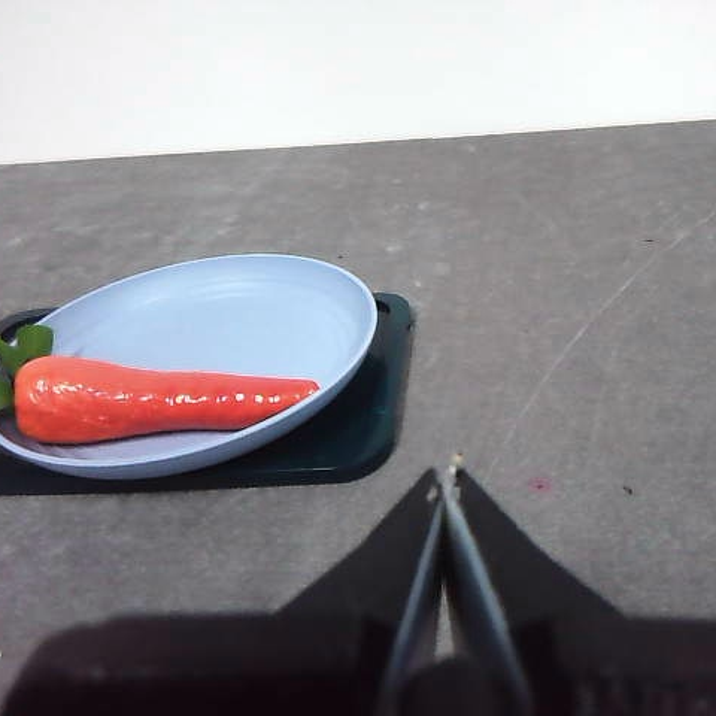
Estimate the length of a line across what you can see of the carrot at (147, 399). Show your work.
Real size: about 12.7 cm
Edges: (14, 399), (303, 399)
Size in pixels = 303 - 14 = 289 px
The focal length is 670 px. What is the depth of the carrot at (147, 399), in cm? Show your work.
Distance from the camera = focal length * real size / size in pixels = 670 * 12.7 / 289 = 29.4 cm
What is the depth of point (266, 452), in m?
0.312
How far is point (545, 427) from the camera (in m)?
0.324
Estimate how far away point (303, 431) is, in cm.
32.5
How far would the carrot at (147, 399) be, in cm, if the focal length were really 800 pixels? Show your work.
Distance from the camera = focal length * real size / size in pixels = 800 * 12.7 / 289 = 35.2 cm
